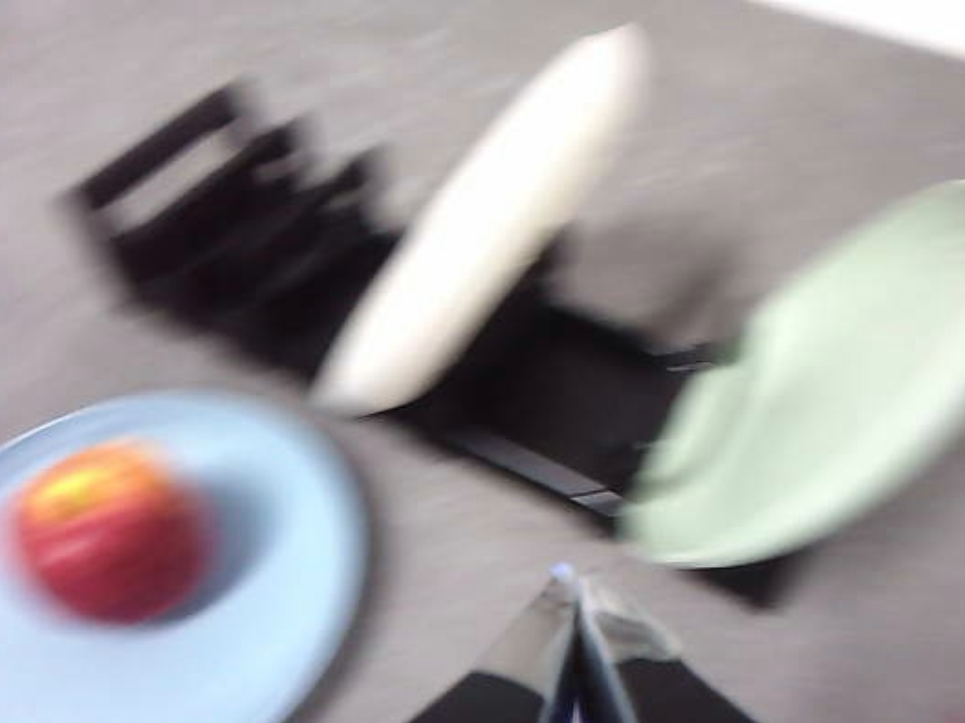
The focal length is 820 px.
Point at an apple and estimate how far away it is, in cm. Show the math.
Location: (110, 529)
Opposite edges: (64, 460), (166, 613)
Size in the image = √((166 - 64)² + (613 - 460)²) = 184 px
True size ≈ 7.3 cm
Depth = focal length · true size / size in the image = 820 · 7.3 / 184 = 32.5 cm
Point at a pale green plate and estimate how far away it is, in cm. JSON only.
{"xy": [887, 343], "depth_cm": 34.7}
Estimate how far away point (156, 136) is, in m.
0.44
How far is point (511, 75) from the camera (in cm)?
62.4
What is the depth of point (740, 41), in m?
0.66
